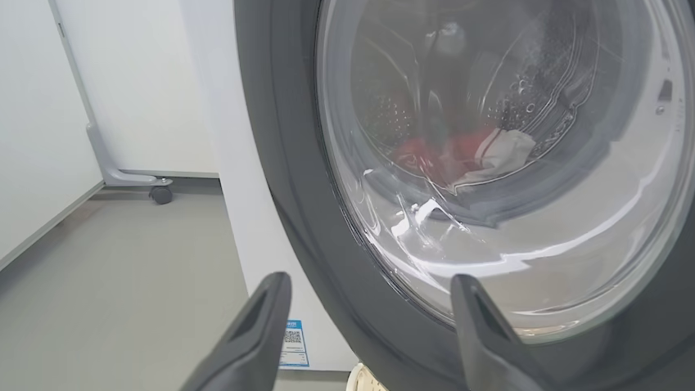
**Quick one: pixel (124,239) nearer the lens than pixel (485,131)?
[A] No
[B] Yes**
[A] No

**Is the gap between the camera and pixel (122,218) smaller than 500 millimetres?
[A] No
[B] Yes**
[A] No

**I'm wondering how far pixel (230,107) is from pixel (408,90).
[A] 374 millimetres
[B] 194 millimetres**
[B] 194 millimetres

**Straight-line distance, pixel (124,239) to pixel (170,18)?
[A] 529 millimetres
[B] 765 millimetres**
[A] 529 millimetres

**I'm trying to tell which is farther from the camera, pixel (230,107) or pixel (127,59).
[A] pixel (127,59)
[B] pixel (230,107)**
[A] pixel (127,59)

